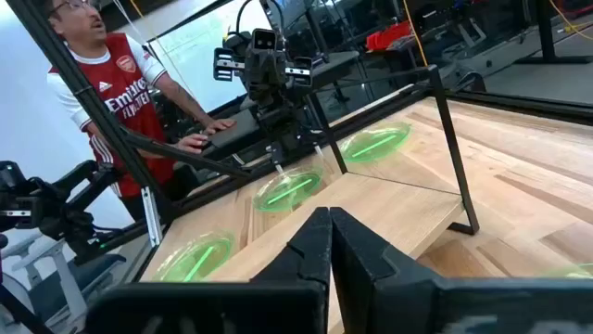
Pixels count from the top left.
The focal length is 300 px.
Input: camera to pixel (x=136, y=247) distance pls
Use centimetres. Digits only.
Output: 73.6
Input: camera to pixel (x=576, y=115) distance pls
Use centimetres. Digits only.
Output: 40.2
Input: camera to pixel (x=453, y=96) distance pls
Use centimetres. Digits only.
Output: 67.2
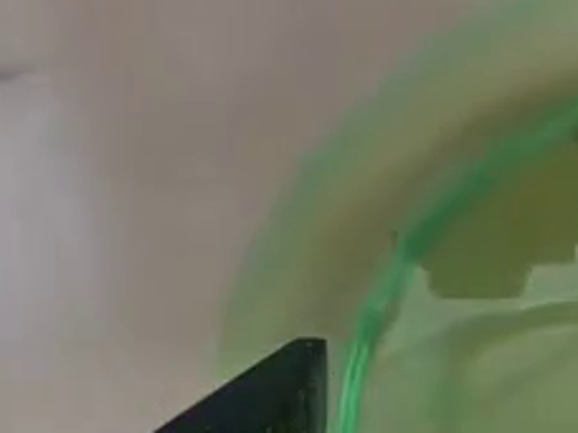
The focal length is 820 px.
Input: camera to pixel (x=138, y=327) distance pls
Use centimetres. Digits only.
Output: 12.5
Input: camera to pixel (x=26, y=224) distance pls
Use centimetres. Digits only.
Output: 12.3
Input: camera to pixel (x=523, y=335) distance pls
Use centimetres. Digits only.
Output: 11.5
